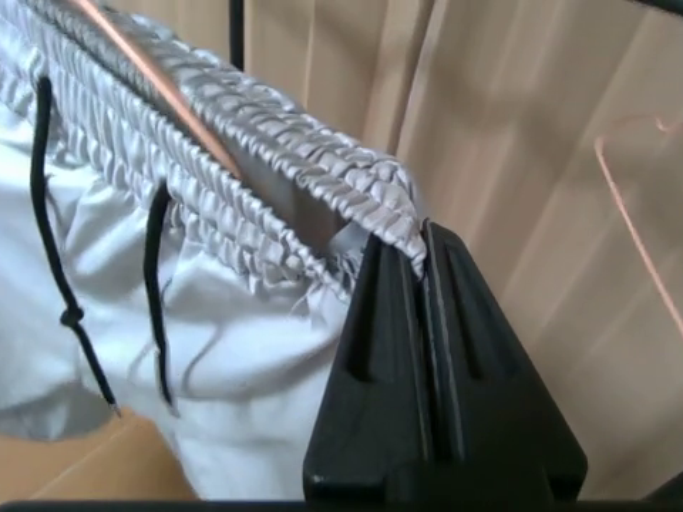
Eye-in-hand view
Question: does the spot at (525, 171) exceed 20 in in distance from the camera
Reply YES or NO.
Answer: YES

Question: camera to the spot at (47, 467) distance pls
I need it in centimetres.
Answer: ~104.5 cm

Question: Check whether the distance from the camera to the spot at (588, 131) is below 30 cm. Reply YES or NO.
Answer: NO

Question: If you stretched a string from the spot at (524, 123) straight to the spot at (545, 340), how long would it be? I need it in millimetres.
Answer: ~483 mm

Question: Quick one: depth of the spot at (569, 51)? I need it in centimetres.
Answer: ~56.3 cm

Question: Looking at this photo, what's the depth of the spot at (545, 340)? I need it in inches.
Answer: ~36.4 in

